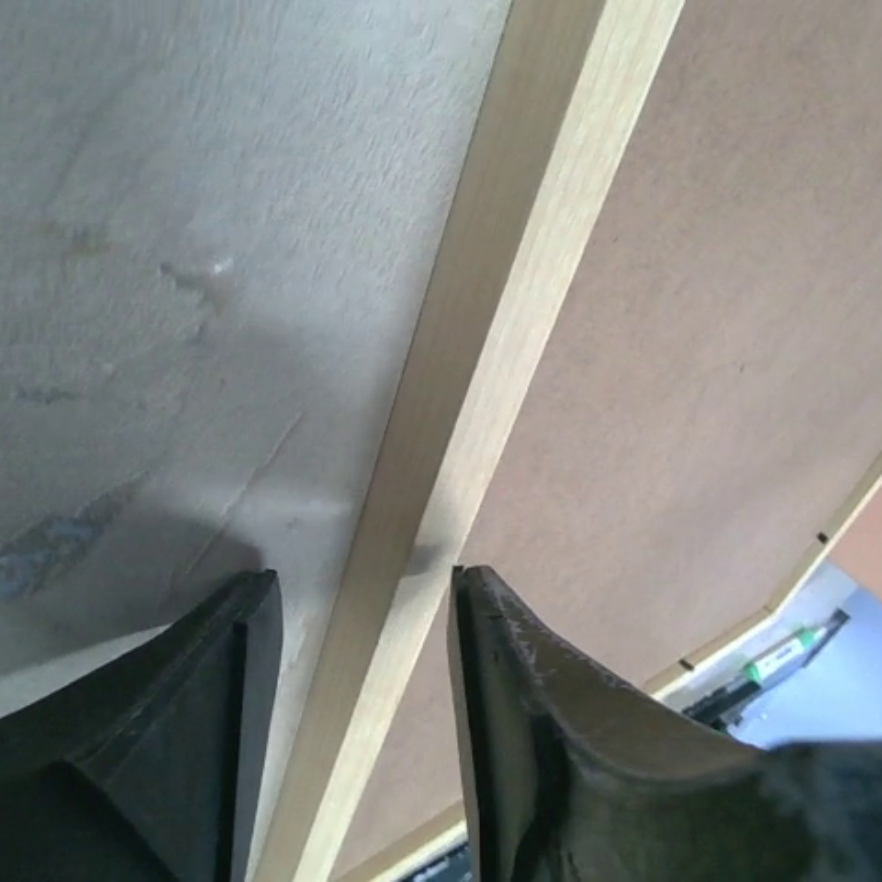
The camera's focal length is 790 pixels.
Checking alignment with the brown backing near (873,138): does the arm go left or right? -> right
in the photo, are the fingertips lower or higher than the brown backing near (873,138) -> lower
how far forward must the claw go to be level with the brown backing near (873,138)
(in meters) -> 0.092
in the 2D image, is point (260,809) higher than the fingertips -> no
